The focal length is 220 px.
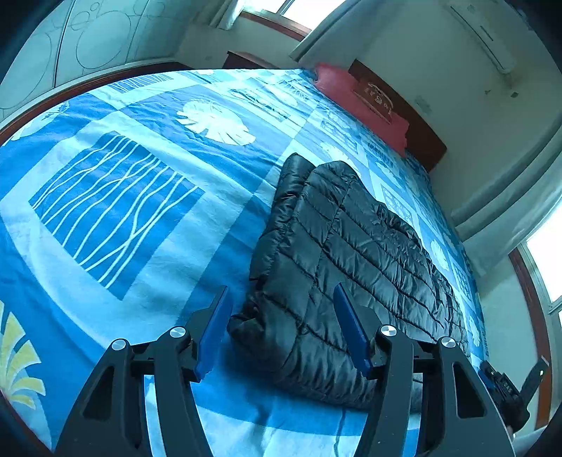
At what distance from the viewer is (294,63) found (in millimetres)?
1404

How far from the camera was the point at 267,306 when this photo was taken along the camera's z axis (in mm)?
135

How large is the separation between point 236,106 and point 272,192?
0.799 feet

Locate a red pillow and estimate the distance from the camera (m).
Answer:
(359, 104), 1.202 m

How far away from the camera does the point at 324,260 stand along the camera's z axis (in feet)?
0.608

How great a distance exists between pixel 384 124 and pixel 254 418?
163.5 cm

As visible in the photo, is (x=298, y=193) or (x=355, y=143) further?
(x=355, y=143)

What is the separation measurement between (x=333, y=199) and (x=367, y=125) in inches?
50.95

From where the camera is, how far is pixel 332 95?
46.10 inches

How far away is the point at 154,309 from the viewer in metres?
0.133

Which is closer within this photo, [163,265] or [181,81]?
[163,265]

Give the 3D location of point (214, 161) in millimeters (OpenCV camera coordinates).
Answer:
(-87, -93, 252)

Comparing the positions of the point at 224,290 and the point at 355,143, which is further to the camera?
the point at 355,143

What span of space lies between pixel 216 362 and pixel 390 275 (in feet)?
0.670

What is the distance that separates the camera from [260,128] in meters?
0.374

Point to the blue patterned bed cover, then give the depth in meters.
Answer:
(141, 211), 0.166 meters

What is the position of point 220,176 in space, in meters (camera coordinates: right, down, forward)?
(-0.075, -0.070, 0.244)

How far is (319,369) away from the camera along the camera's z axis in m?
0.130

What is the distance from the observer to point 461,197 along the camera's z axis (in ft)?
3.697
